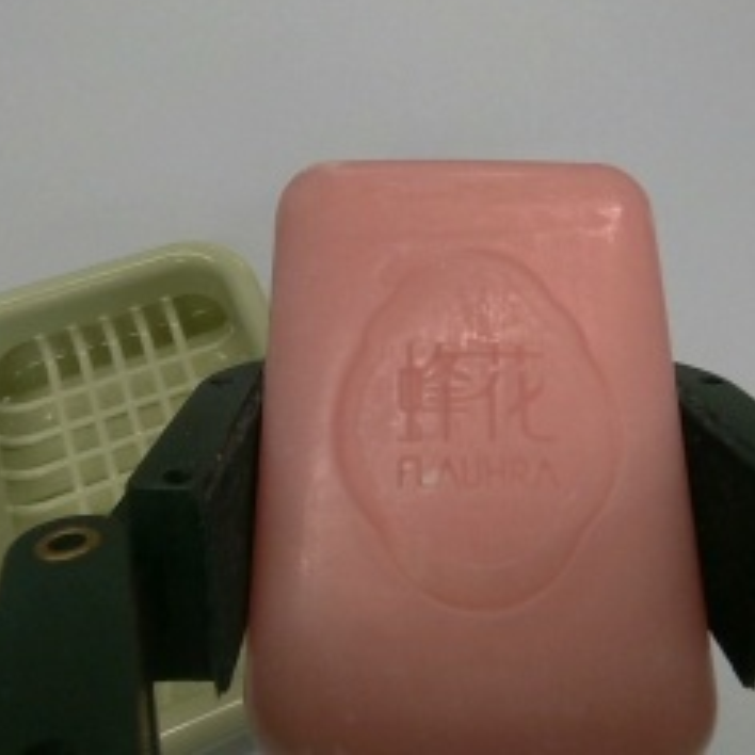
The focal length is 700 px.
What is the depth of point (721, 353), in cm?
22.3
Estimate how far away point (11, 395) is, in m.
0.187
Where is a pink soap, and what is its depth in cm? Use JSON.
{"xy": [481, 606], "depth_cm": 6.6}
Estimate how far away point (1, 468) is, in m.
0.171
